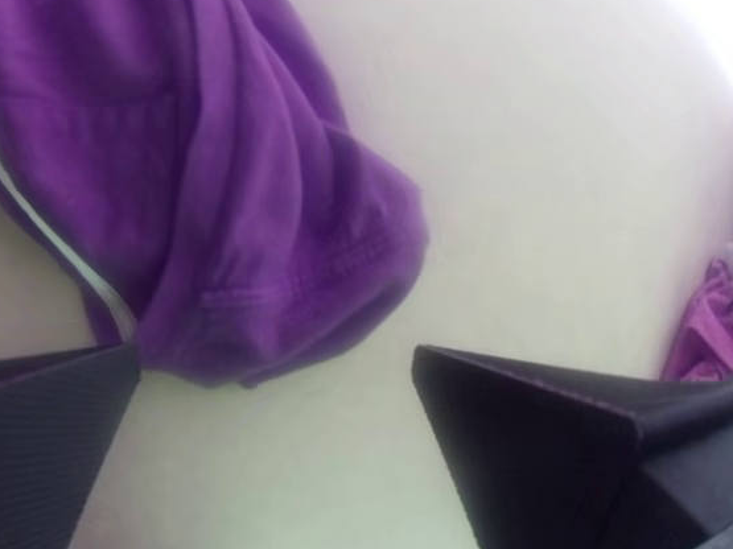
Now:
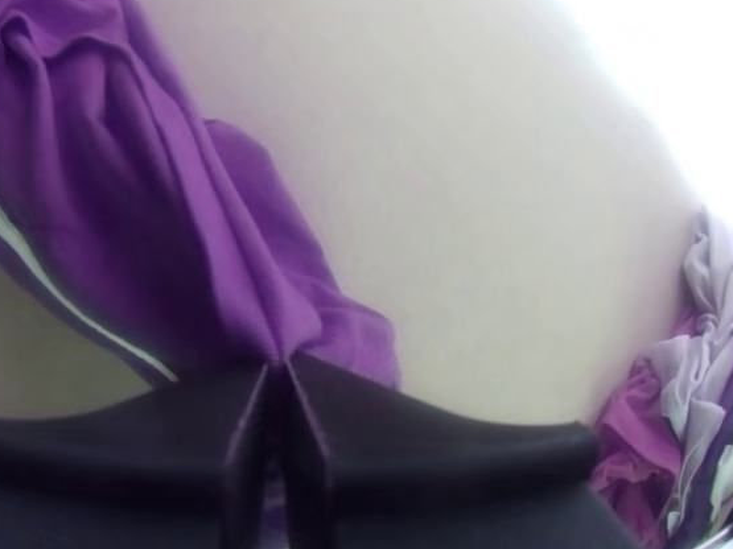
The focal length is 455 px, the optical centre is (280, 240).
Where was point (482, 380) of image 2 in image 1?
[568, 275]
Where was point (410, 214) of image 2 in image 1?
[473, 81]
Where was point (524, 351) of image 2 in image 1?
[607, 243]
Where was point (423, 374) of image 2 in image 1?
[505, 266]
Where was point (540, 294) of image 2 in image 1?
[617, 180]
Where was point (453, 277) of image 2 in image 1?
[528, 154]
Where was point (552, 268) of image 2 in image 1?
[625, 152]
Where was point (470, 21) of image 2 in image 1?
out of view
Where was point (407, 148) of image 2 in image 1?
[460, 11]
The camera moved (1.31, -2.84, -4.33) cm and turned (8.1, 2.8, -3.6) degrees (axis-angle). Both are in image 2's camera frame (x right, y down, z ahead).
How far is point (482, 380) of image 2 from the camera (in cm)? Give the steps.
Same point in image 1: (568, 275)
Lens distortion: too large to triangulate
Depth ≈ 23.6 cm
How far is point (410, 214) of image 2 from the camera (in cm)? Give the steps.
Same point in image 1: (473, 81)
Lens distortion: too large to triangulate
Depth ≈ 25.5 cm
